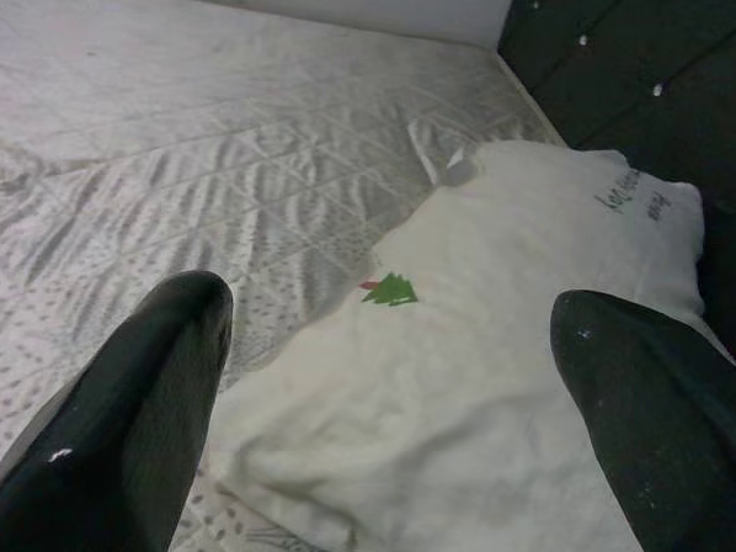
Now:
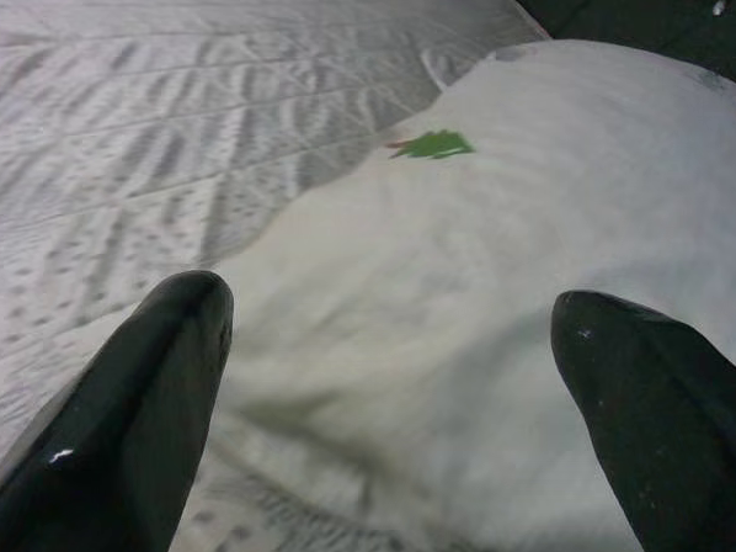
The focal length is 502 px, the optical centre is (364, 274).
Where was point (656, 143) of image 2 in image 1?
[546, 284]
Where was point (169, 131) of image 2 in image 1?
[199, 241]
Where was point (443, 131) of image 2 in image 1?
[400, 276]
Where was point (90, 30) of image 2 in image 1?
[130, 145]
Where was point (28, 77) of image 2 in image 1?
[89, 201]
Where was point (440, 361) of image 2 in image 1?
[387, 461]
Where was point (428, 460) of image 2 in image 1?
[383, 521]
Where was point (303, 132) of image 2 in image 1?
[305, 229]
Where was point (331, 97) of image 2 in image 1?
[328, 189]
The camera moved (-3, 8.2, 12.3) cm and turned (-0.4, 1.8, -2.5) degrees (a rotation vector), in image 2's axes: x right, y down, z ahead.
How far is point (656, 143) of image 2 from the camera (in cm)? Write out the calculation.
Same point in image 1: (546, 284)
Lens distortion: small
Without the rotation = (546, 284) rotated by (0.4, -1.8, 2.5) degrees = (528, 288)
Shift in y = 288 - 143 = 145 px
Pixels from centre = 288 - 274 = 14 px
Depth = (focal length × move down - pixels from centre × move ahead) / shift = (502 × 8.2 - 14 × 12.3) / 145 = (4116.4 - 172.2) / 145 = 3944.2 / 145 = 27.2 cm
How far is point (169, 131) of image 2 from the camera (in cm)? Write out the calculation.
Same point in image 1: (199, 241)
Lens distortion: small
Without the rotation = (199, 241) rotated by (0.4, -1.8, 2.5) degrees = (183, 230)
Shift in y = 230 - 131 = 99 px
Pixels from centre = 230 - 274 = -44 px
Depth = (focal length × move down - pixels from centre × move ahead) / shift = (502 × 8.2 - (-44) × 12.3) / 99 = (4116.4 - (-541.2)) / 99 = 4657.6 / 99 = 47.0 cm
